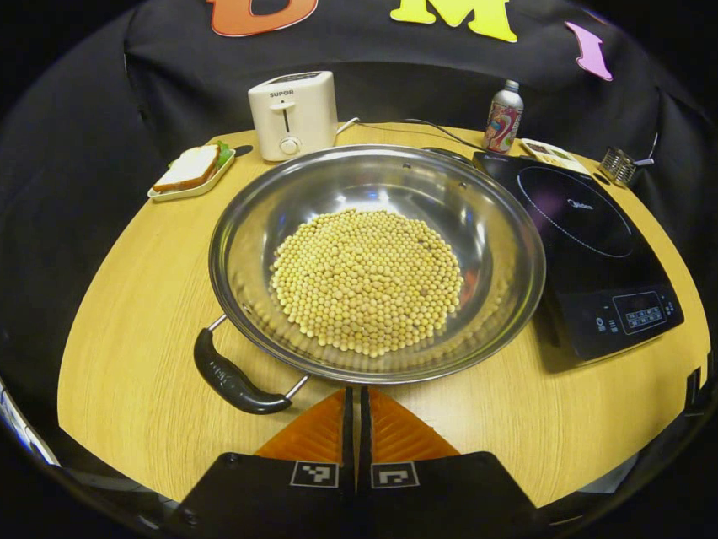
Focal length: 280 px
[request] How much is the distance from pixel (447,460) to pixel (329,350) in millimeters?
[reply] 127 millimeters
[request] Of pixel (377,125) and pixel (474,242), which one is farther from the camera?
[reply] Pixel (377,125)
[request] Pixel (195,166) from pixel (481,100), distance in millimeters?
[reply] 670 millimeters
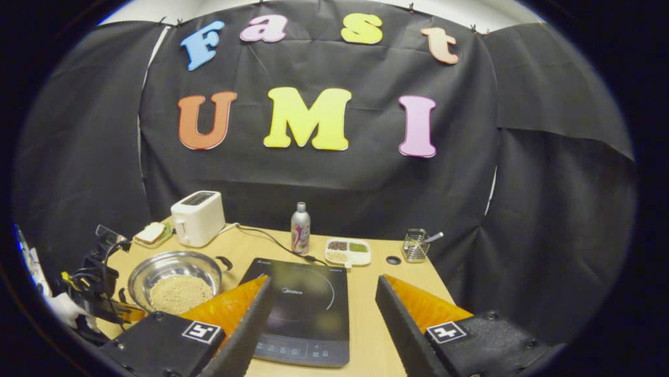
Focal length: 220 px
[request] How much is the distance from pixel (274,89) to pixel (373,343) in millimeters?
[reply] 1058 millimeters
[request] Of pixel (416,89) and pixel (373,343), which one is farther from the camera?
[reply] Pixel (416,89)
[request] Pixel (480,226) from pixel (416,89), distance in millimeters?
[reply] 789 millimeters
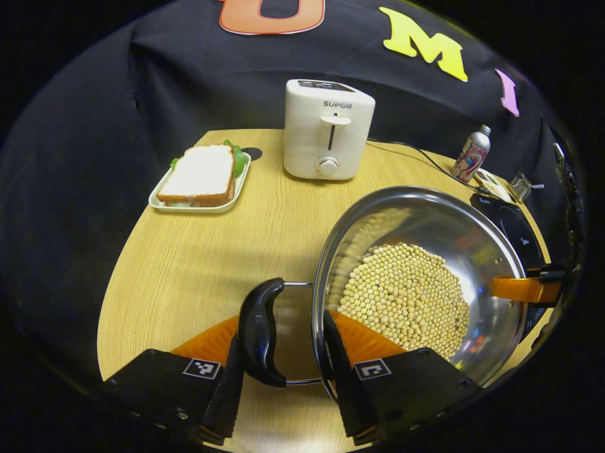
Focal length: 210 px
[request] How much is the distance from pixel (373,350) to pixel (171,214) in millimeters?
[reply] 280 millimeters
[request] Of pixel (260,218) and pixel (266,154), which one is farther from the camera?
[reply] Pixel (266,154)
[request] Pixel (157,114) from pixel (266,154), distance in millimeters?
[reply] 411 millimeters
